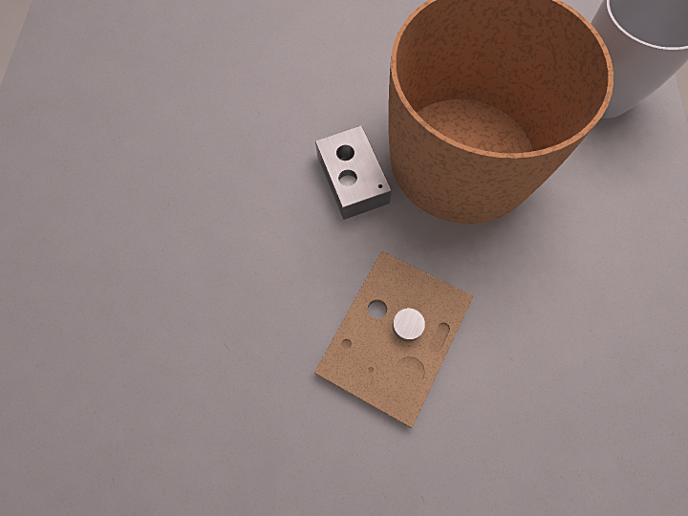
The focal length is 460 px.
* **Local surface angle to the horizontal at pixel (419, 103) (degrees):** 83
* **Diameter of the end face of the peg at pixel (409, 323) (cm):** 2.9
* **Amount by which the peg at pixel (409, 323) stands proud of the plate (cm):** 1.3
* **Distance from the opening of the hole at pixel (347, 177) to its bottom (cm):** 1.2
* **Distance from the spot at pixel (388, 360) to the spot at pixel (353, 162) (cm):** 20.3
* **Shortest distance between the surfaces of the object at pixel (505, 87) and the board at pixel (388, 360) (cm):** 6.3
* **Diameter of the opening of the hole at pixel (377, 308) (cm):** 1.9
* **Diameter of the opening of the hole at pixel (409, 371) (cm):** 2.7
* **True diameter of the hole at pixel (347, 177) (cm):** 1.9
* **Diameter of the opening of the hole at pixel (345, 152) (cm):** 2.0
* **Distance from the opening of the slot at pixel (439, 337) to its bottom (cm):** 0.5
